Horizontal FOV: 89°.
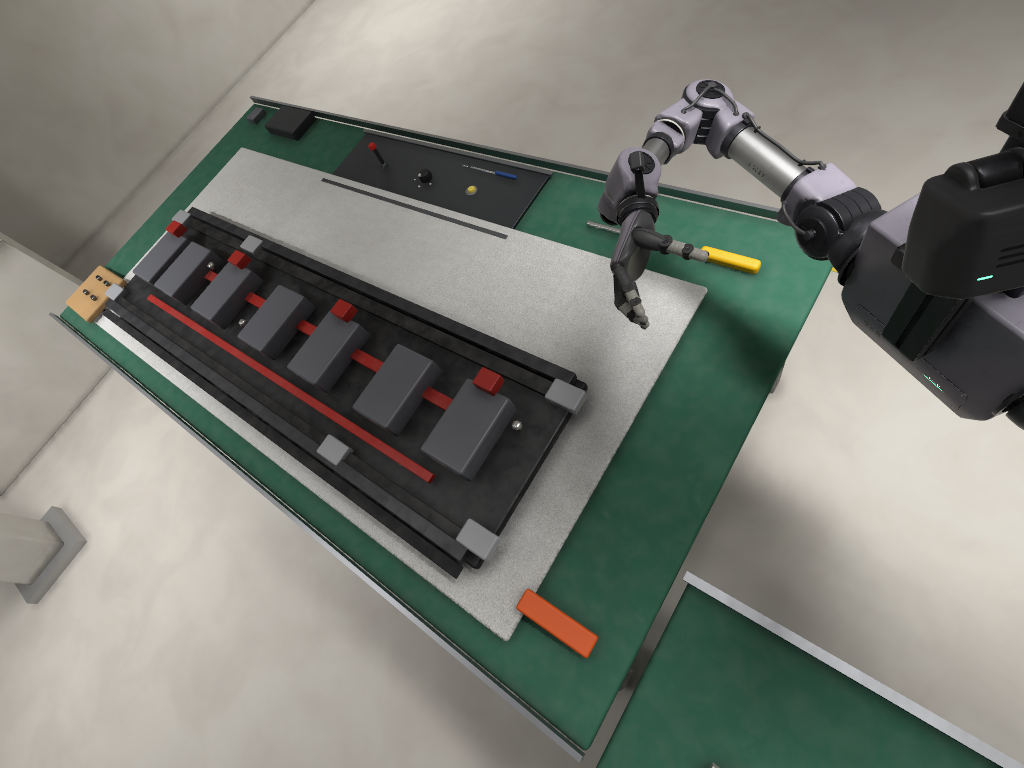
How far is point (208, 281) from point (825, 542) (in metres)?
2.386

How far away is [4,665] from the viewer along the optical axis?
8.435ft

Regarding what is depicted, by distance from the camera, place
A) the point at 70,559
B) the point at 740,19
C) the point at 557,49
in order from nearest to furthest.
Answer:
the point at 70,559 → the point at 740,19 → the point at 557,49

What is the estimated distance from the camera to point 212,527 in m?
2.552

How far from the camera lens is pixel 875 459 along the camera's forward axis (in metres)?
1.812

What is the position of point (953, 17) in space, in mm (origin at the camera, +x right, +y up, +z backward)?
(2132, 1770, -2531)

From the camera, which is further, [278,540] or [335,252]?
[278,540]

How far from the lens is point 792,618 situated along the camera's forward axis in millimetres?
1688

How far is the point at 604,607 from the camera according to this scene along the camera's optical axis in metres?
1.134

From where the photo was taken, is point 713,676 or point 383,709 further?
point 383,709

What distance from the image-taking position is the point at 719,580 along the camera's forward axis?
5.895ft

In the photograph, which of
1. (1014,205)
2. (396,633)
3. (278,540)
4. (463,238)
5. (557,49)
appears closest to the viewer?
(1014,205)

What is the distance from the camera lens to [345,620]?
214.1cm

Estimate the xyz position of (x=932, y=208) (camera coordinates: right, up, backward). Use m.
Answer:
(0.392, 0.164, -0.489)

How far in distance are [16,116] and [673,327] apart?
15.368 feet

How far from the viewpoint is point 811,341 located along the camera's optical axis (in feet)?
6.751

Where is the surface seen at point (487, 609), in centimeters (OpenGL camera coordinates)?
(-5.5, -51.0, -118.5)

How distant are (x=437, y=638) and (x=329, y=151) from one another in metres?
1.969

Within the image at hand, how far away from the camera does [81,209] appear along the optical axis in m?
4.029

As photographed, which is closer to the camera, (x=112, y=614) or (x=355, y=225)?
(x=355, y=225)

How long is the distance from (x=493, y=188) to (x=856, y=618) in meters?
1.812

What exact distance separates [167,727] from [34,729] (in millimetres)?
759

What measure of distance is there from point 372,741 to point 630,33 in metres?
3.899
